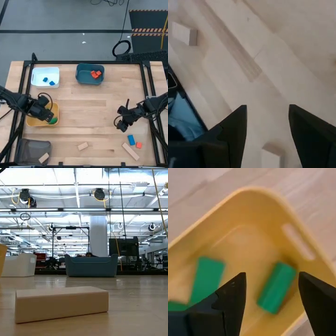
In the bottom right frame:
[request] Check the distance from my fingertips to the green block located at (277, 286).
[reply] 80mm
